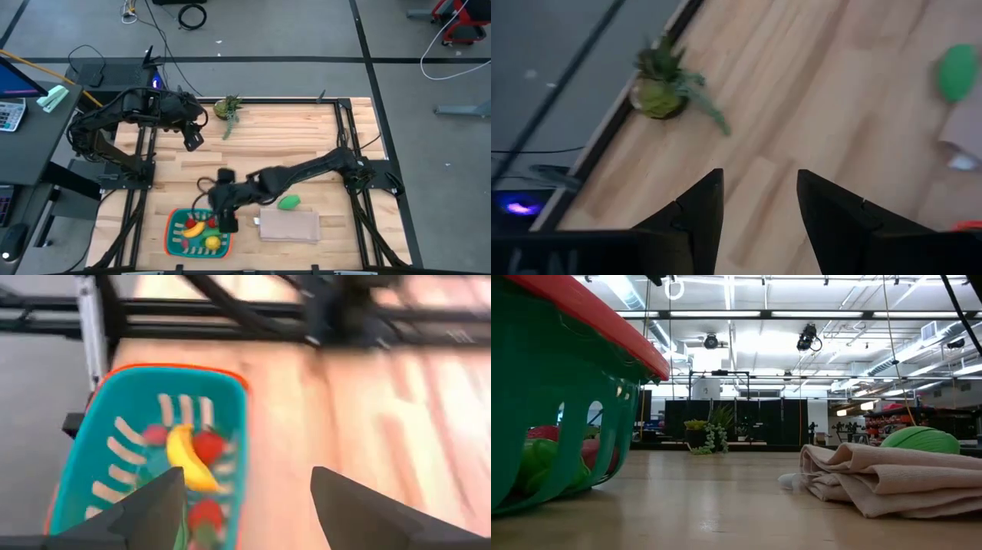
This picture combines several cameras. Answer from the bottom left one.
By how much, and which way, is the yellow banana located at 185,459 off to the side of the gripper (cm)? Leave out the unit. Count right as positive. -5.6
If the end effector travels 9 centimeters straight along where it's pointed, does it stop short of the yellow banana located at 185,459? yep
